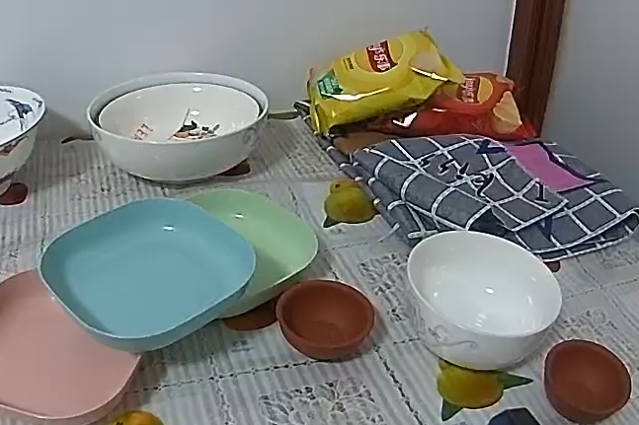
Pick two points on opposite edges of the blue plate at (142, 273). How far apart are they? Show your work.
True size: about 13.6 cm
Edge pixels: (70, 313), (229, 228)
Size in the image = sqrt((229 - 70)^2 + (313 - 228)^2) = 180 px
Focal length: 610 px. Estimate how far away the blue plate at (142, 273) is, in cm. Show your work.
Depth = focal length * true size / size in the image = 610 * 13.6 / 180 = 46.1 cm
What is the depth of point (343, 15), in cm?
74.6
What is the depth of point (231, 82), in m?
0.705
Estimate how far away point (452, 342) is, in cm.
39.1
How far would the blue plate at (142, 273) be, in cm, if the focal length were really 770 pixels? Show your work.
Depth = focal length * true size / size in the image = 770 * 13.6 / 180 = 58.2 cm
